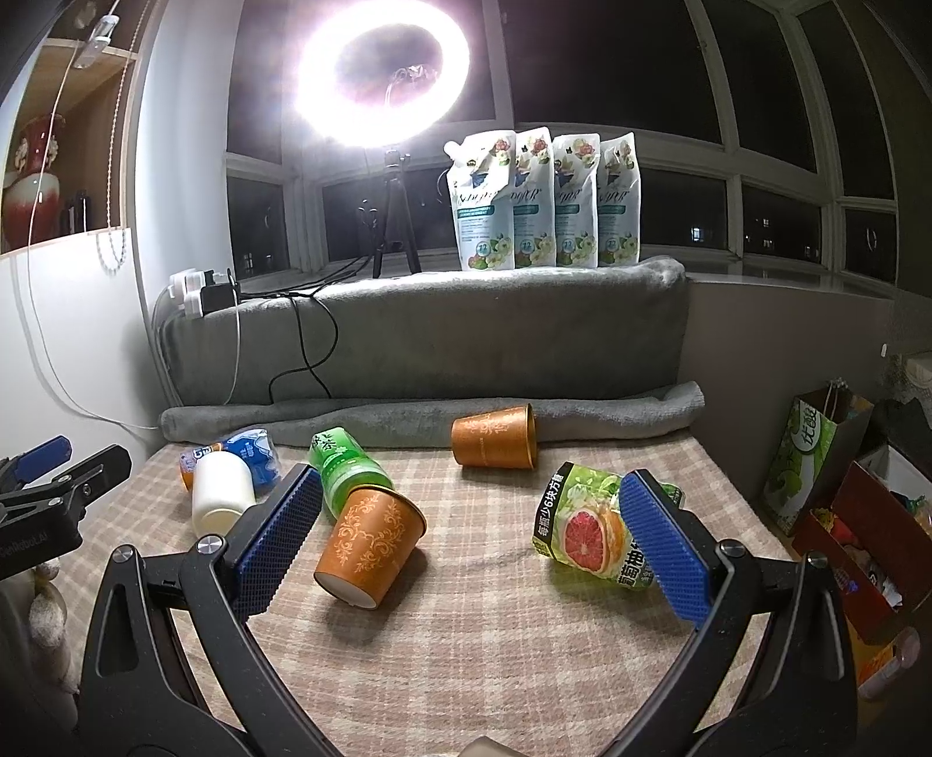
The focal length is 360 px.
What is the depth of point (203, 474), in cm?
27.4
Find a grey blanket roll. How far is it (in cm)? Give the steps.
Pixel: (407, 417)
Edge pixels: (431, 400), (434, 448)
Size in the image = √((434 - 431)² + (448 - 400)²) = 48 px
Actual size ≈ 5.9 cm
Distance from the camera = focal length × actual size / size in the image = 360 × 5.9 / 48 = 44.2 cm
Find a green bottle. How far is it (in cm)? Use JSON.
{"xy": [344, 472], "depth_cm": 29.3}
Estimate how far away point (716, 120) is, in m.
0.876
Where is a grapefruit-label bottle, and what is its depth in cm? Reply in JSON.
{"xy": [589, 533], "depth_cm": 20.8}
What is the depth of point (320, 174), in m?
1.027
